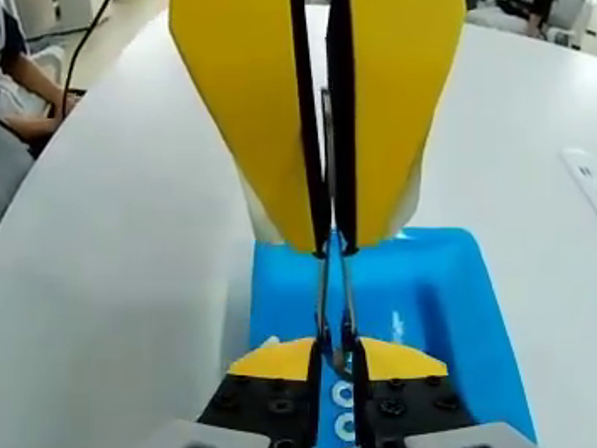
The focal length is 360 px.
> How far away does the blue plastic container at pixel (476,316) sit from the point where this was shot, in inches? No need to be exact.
about 7in
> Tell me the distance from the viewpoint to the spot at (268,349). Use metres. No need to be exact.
about 0.10m
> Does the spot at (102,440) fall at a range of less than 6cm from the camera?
nope
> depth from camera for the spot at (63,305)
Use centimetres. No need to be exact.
about 20cm
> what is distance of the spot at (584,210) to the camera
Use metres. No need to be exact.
about 0.27m
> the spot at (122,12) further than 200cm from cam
yep
